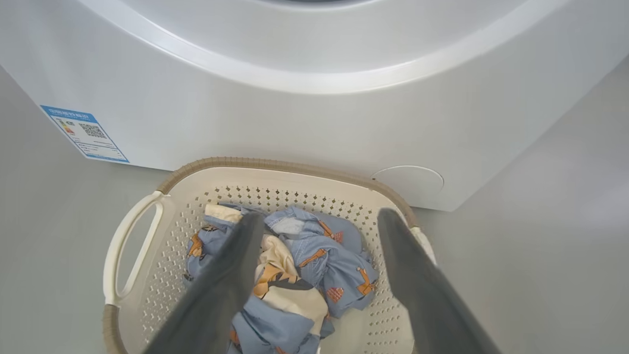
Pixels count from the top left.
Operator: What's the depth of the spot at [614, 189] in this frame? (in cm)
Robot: about 60.1 cm
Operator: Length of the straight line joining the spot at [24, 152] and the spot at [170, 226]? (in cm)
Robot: about 34.8 cm
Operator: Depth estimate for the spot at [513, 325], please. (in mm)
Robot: about 422 mm
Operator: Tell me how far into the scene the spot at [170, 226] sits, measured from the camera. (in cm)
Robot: about 33.5 cm
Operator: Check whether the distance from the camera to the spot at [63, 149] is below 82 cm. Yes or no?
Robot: yes
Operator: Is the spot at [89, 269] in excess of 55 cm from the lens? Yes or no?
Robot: no
